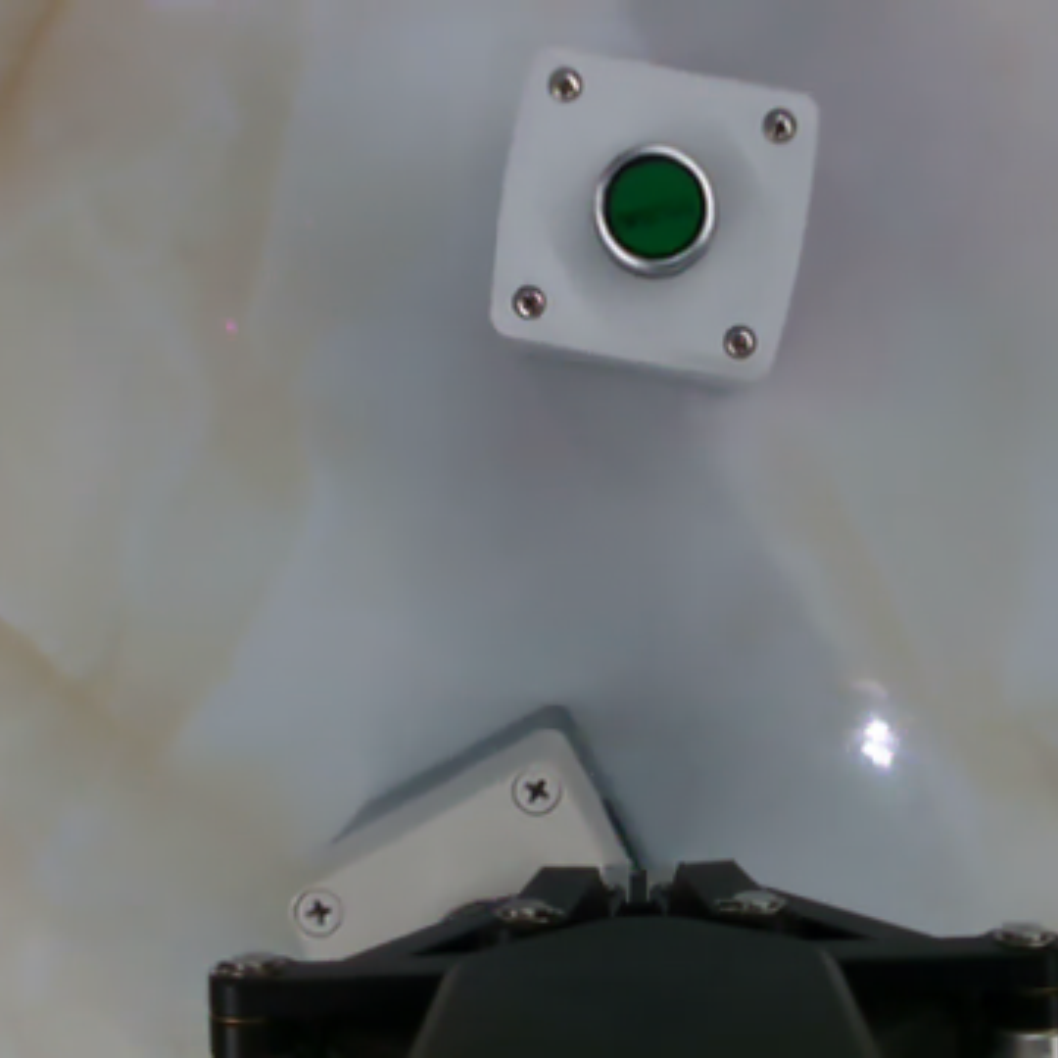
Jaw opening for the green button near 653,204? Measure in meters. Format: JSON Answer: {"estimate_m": 0.026}
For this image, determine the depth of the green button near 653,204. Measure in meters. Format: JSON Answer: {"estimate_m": 0.313}
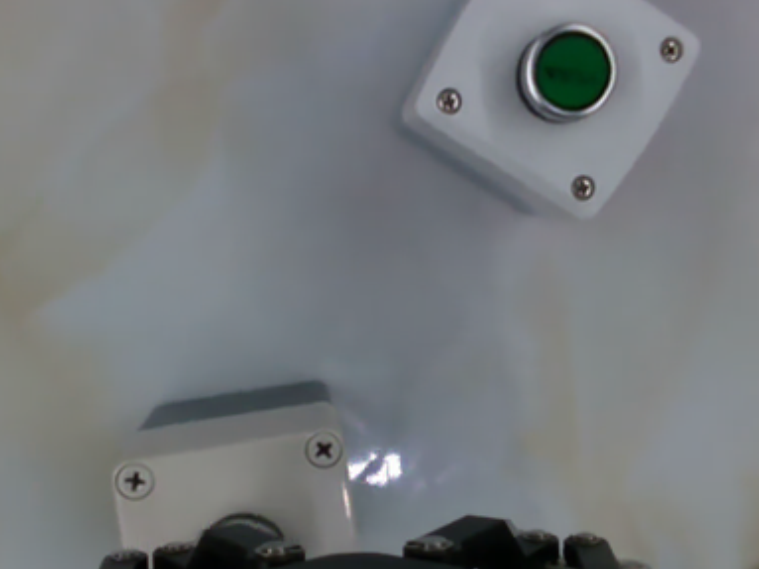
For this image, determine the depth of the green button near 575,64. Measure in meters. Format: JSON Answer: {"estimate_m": 0.279}
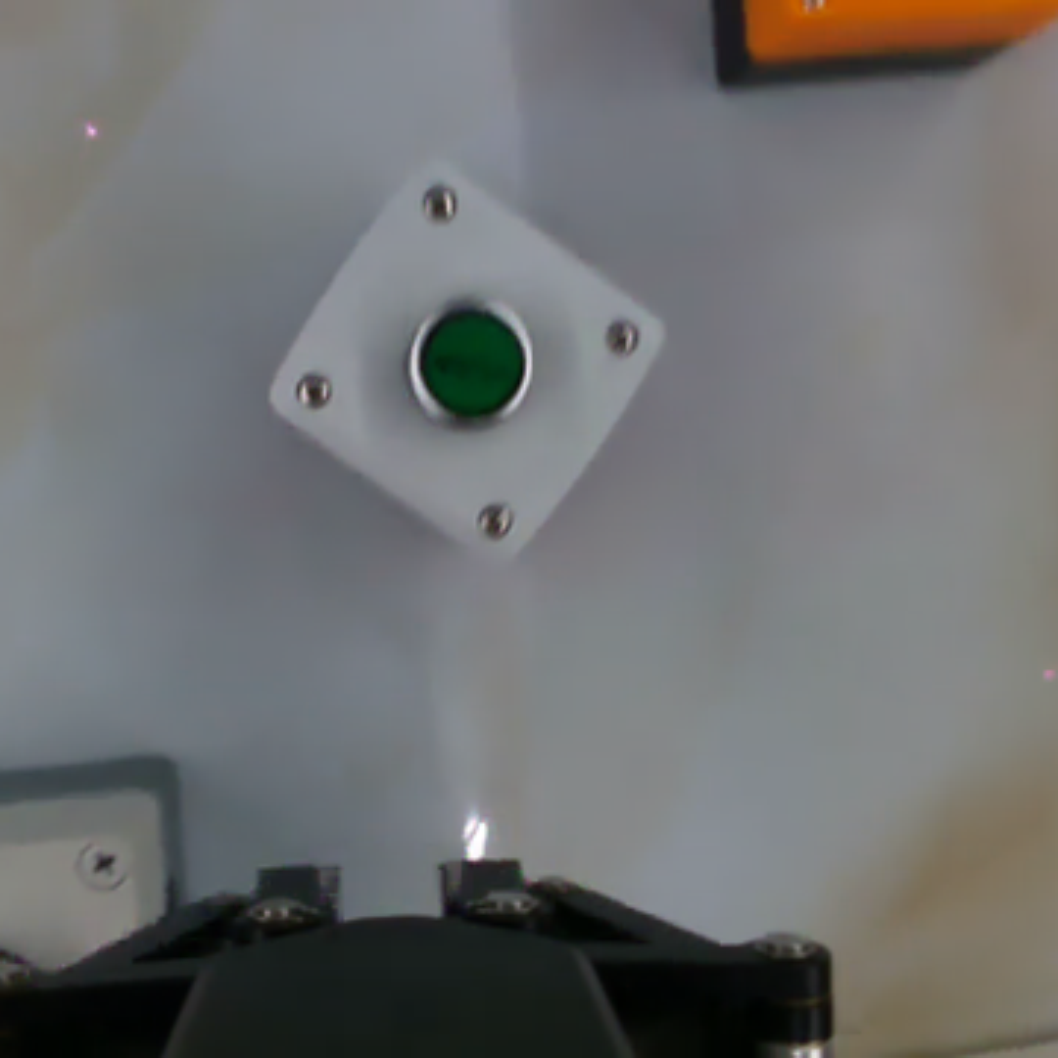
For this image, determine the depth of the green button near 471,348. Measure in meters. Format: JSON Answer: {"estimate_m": 0.302}
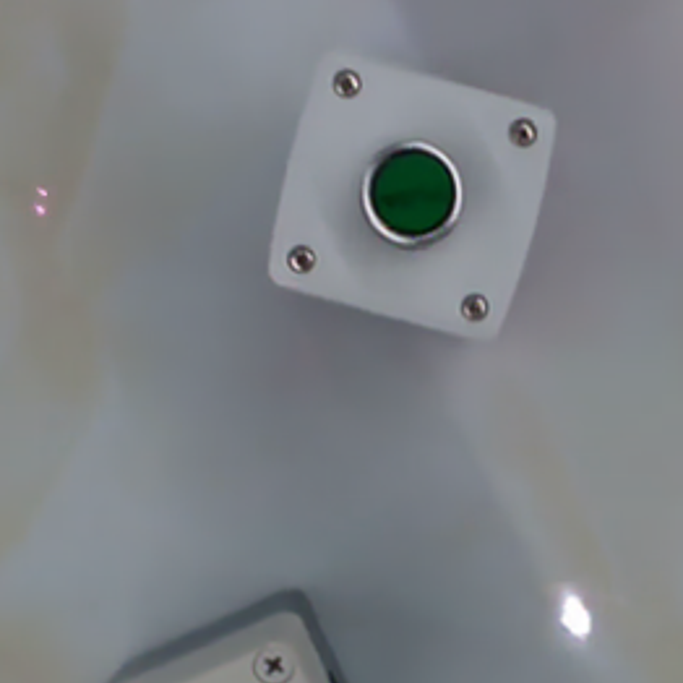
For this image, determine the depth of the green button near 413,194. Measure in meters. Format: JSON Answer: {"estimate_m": 0.332}
